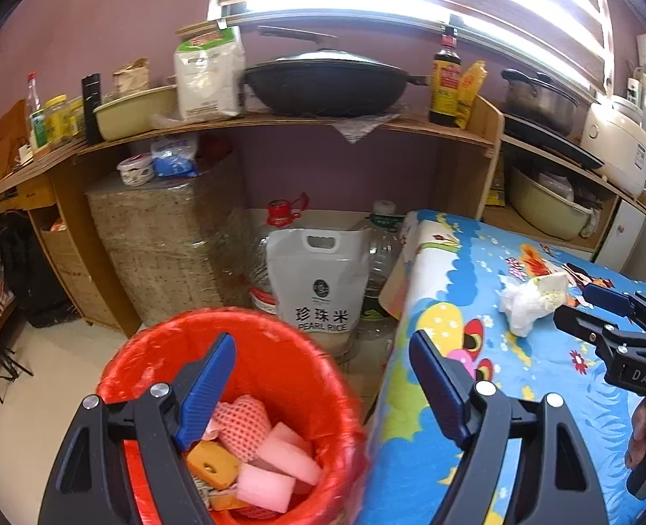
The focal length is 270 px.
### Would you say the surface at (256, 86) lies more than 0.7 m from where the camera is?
no

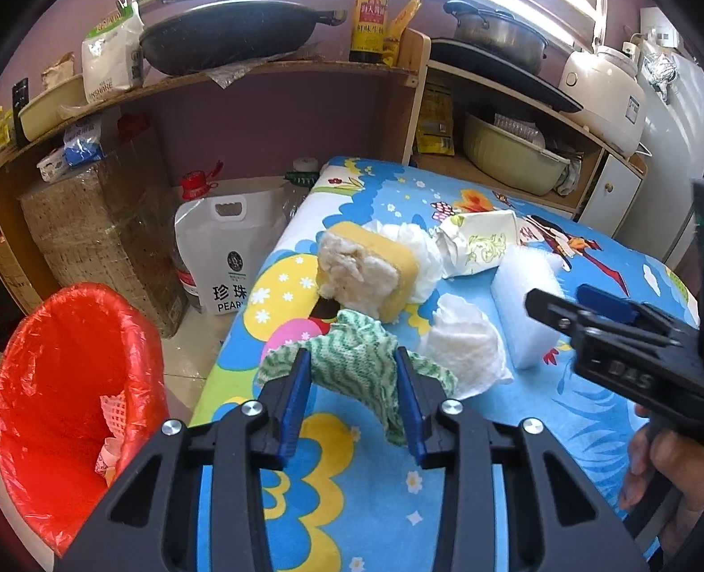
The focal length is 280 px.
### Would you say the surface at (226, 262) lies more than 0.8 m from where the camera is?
no

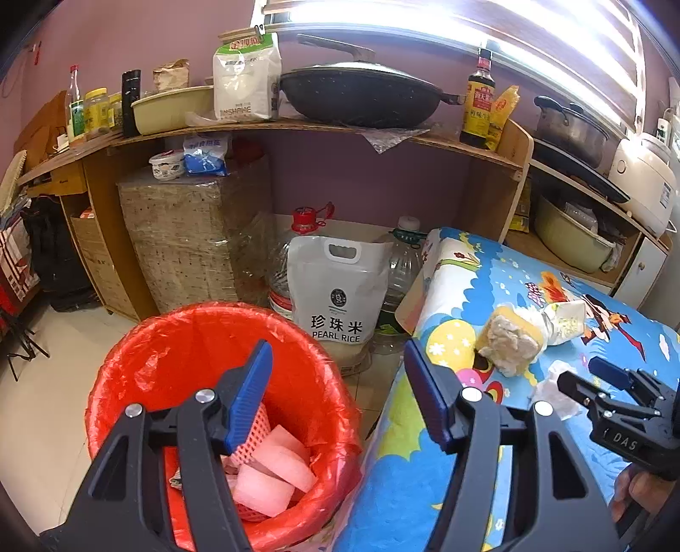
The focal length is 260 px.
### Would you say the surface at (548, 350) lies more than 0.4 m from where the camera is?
no

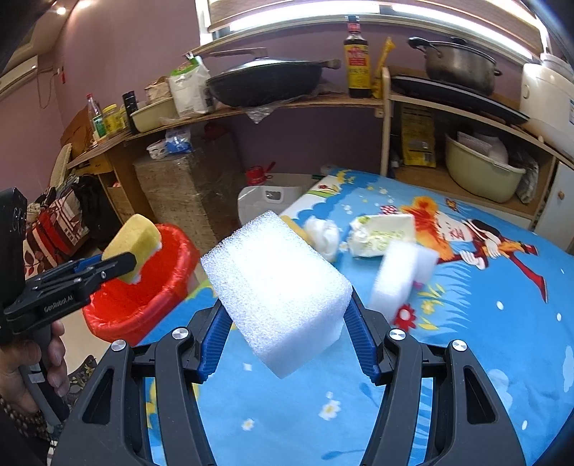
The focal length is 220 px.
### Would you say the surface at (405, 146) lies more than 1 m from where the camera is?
no

